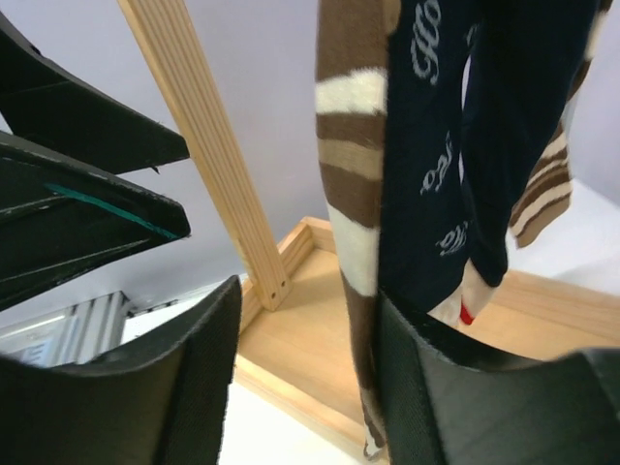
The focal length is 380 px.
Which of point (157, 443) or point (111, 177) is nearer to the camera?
point (157, 443)

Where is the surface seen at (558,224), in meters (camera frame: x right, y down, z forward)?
(0.337, -0.012, 0.505)

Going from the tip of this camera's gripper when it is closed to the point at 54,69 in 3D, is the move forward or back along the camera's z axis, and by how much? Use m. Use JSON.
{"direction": "forward", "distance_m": 0.027}

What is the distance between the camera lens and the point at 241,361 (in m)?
0.395

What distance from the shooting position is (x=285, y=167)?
1.755 ft

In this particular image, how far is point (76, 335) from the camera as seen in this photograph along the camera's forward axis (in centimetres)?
54.7

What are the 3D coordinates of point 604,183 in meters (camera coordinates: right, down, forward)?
(0.420, -0.071, 0.529)

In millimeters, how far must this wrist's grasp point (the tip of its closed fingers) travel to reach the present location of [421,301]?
55

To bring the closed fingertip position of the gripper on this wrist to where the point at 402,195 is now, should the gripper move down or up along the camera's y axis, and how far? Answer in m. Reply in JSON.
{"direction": "up", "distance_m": 0.034}

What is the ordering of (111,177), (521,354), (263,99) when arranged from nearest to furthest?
(111,177)
(521,354)
(263,99)

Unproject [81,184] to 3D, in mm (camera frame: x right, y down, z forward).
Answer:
(-67, -15, 112)

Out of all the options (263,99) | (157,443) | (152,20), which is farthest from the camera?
(263,99)

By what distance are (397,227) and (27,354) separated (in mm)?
618

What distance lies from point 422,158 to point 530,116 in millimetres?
64

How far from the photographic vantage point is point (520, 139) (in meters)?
0.163

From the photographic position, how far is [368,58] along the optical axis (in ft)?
0.287

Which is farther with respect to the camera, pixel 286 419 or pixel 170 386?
pixel 286 419

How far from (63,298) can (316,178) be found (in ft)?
1.440

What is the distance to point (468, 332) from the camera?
41.2 centimetres

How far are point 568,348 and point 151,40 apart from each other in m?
0.470

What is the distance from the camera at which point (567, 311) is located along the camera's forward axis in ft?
1.253

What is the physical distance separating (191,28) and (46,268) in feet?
0.854

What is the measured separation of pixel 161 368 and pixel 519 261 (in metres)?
0.500

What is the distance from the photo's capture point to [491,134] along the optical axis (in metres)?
0.166

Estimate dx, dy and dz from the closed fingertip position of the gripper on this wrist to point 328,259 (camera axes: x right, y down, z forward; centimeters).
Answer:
(3.2, 1.6, 39.6)

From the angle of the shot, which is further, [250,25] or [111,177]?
[250,25]

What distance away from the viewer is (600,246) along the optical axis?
465 mm
